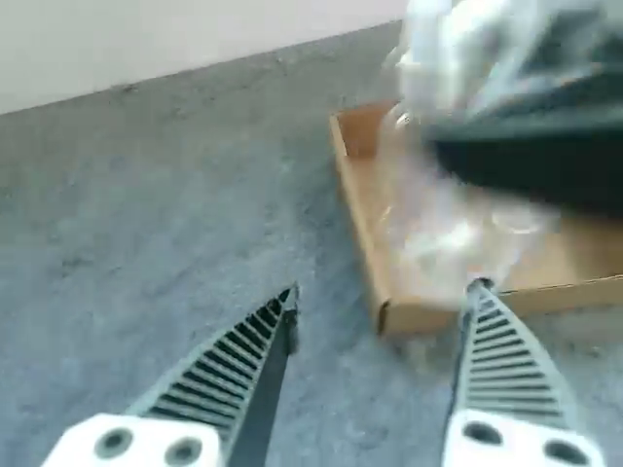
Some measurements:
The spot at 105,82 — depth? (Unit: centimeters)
41.2 centimeters
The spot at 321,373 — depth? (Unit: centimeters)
23.5 centimeters
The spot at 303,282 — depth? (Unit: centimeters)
26.9 centimeters
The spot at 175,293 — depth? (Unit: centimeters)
27.0 centimeters
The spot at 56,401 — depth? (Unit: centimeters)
23.6 centimeters
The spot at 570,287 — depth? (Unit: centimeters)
23.1 centimeters
